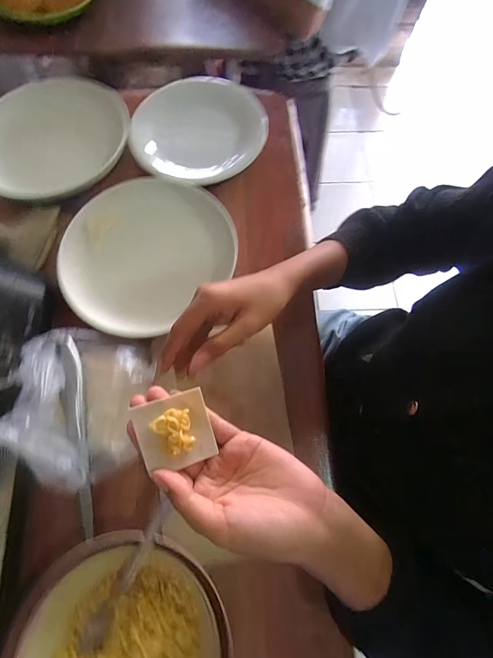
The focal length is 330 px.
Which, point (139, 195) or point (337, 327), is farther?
point (337, 327)

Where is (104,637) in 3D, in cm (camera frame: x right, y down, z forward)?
(-12.4, 26.9, 29.0)

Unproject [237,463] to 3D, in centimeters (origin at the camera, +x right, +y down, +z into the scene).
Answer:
(-0.6, 9.3, 23.1)

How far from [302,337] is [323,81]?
884mm

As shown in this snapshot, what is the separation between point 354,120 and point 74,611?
2.404m

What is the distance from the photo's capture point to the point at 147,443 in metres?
0.223

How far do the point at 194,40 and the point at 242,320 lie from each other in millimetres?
652

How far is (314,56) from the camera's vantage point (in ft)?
2.829

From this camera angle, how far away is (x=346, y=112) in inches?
75.60

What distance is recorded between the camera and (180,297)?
438mm

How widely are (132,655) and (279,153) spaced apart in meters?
0.600

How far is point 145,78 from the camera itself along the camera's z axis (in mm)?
692

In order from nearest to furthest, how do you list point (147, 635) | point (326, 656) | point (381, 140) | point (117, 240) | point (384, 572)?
1. point (384, 572)
2. point (147, 635)
3. point (326, 656)
4. point (117, 240)
5. point (381, 140)

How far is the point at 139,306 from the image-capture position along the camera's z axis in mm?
425

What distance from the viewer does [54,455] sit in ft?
1.022

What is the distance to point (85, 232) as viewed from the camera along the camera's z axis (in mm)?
417

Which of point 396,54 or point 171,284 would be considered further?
point 396,54

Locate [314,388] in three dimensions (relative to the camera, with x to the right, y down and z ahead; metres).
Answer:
(0.099, 0.086, 0.481)

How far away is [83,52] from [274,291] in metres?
0.697

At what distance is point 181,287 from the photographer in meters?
0.441

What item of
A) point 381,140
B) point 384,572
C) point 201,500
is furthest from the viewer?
point 381,140

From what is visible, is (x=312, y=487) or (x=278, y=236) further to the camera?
(x=278, y=236)

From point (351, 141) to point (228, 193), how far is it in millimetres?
1441
